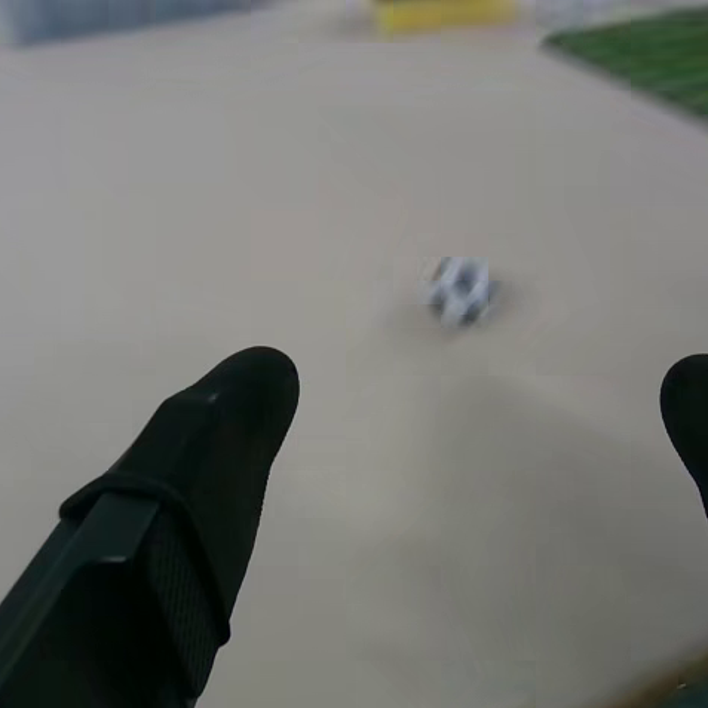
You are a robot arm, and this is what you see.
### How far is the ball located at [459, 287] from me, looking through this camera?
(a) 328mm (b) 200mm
b

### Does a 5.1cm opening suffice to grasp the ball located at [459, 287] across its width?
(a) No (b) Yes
b

